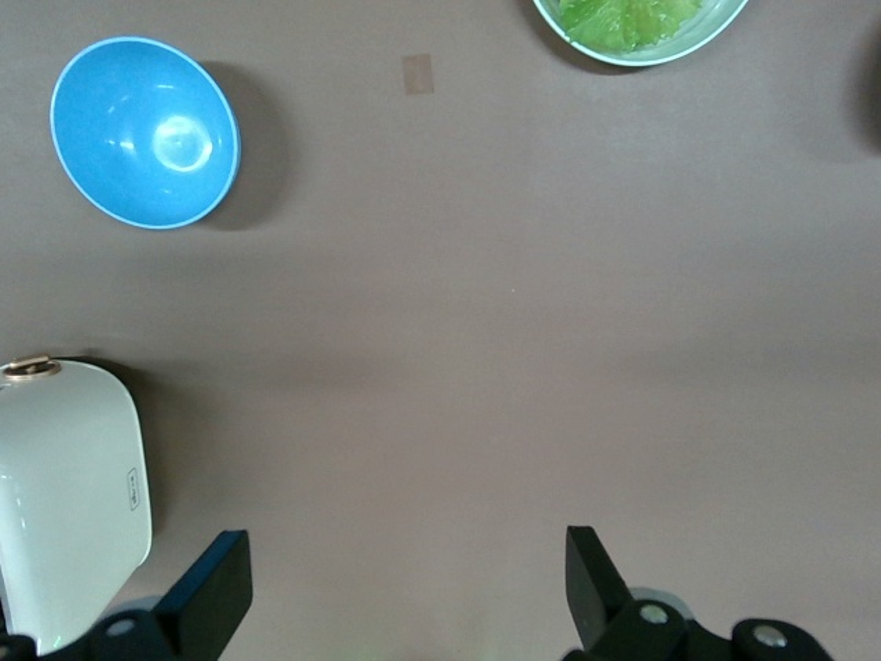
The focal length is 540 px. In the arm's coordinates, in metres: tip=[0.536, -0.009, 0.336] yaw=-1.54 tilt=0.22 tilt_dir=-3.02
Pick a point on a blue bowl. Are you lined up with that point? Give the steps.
Blue bowl: pixel (145, 130)
Where the gripper would land: (424, 290)
Offset right in the image ≈ -0.228 m
Offset up in the image ≈ 0.144 m
Image right, in the arm's axes = (cos(yaw), sin(yaw)) = (cos(-1.54), sin(-1.54)) = (0.031, -1.000)
Image up, in the arm's axes = (-sin(yaw), cos(yaw)) = (1.000, 0.031)
Move = offset right × image right + offset up × image up = -0.228 × (0.031, -1.000) + 0.144 × (1.000, 0.031) = (0.137, 0.232) m
New position = tip + move = (0.536, -0.009) + (0.137, 0.232) = (0.673, 0.223) m
Length of the move = √(0.137² + 0.232²) = 0.269 m
Lined up (within 0.02 m)? 0.269 ≥ 0.02, so no
